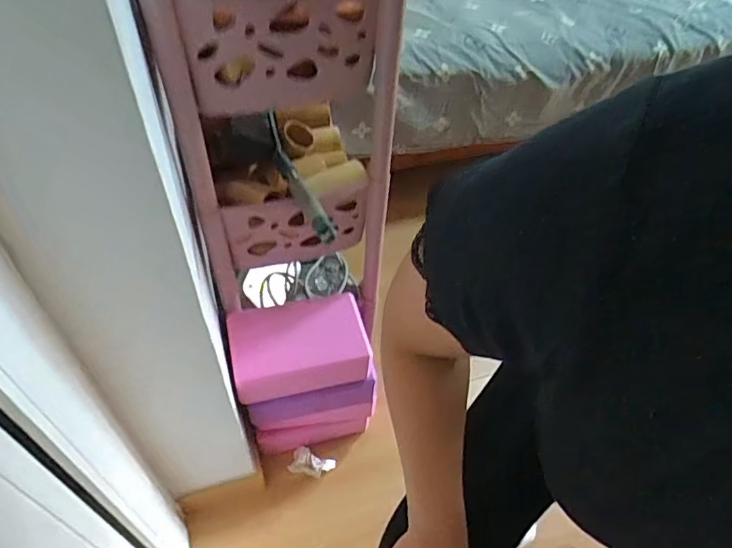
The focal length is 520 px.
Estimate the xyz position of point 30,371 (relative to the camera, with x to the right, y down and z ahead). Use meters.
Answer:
(-0.285, 0.083, 0.445)

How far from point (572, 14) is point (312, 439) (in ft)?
3.974

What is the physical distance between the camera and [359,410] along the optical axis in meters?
1.001

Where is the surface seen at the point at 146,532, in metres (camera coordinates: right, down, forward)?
(-0.293, 0.346, 0.699)

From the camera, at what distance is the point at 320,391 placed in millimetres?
912

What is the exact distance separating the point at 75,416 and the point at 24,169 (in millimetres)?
250

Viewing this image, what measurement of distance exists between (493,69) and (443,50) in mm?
129

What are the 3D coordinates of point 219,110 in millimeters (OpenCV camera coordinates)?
(-185, -206, 661)

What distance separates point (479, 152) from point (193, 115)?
92.1cm

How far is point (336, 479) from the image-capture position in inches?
40.33

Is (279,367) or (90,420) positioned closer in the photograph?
(90,420)

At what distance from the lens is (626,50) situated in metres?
1.339

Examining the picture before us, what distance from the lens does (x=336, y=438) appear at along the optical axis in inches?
41.35

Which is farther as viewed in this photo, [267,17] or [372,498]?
[372,498]

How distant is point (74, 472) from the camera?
500 mm

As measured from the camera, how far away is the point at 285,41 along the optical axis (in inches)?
23.97

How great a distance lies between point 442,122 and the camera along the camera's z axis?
1.304 meters

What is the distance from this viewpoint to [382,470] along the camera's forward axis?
40.73 inches

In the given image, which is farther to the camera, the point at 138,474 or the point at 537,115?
the point at 537,115

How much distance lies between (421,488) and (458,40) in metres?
1.095

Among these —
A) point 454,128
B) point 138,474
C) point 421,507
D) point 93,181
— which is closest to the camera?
point 421,507

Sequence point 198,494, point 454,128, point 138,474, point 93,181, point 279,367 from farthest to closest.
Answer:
point 454,128, point 198,494, point 279,367, point 138,474, point 93,181

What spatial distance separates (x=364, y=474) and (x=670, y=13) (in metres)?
1.393
